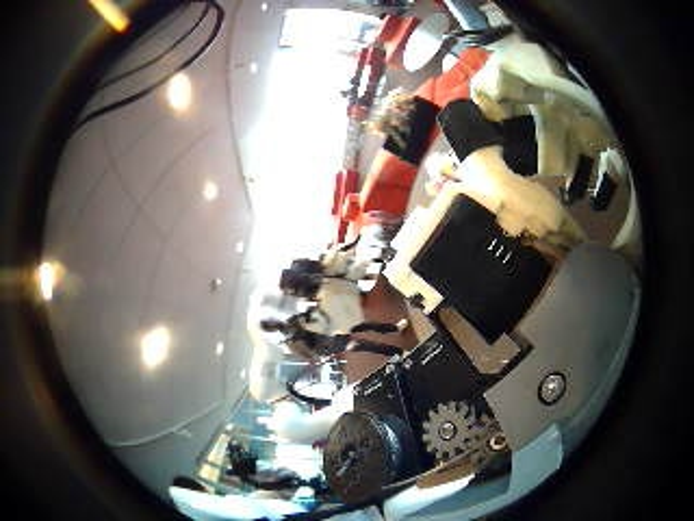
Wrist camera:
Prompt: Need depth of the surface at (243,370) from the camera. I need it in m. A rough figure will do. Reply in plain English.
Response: Its depth is about 2.9 m.

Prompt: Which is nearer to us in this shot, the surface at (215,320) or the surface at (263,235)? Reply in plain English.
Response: The surface at (215,320).

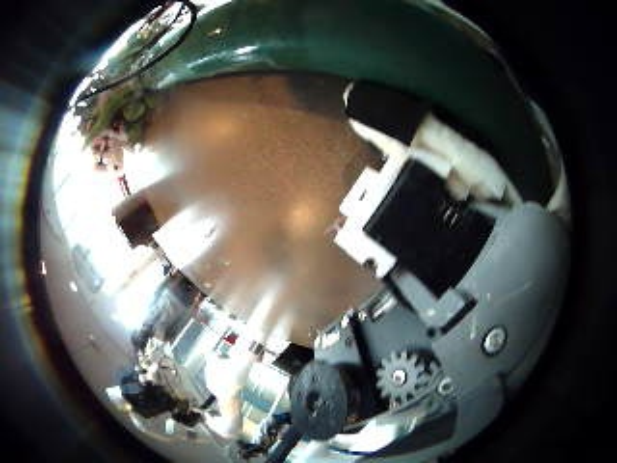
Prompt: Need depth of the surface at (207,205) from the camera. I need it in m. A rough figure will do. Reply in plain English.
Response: Its depth is about 0.1 m.

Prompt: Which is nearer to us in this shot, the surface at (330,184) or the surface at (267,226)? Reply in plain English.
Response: The surface at (330,184).

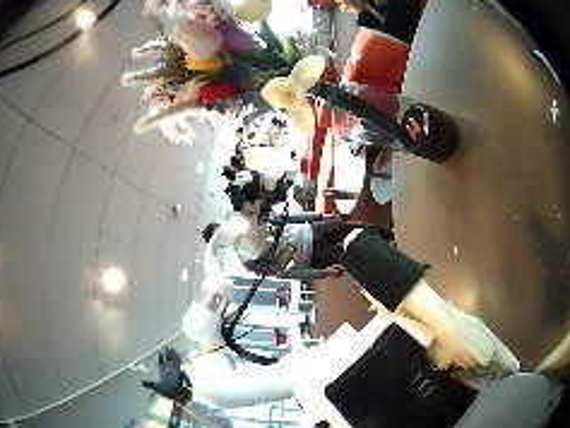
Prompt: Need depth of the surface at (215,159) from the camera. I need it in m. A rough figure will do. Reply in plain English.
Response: Its depth is about 3.9 m.

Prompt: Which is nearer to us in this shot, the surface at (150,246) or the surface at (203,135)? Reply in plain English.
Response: The surface at (150,246).

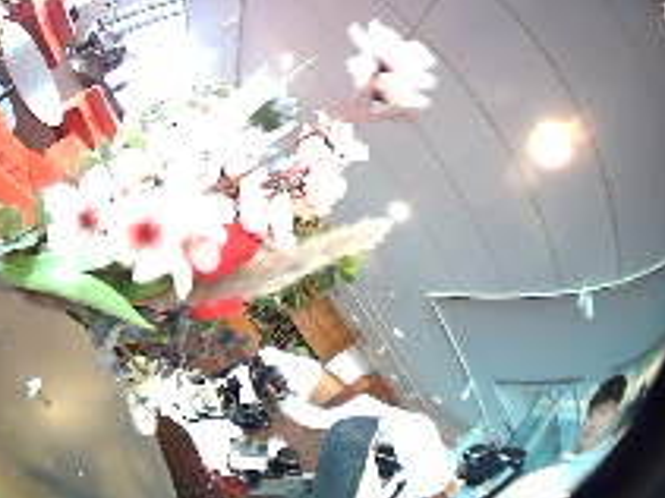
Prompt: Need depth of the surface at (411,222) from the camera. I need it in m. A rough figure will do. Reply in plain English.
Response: Its depth is about 2.6 m.

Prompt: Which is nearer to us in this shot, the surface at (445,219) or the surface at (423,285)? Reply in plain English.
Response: The surface at (445,219).

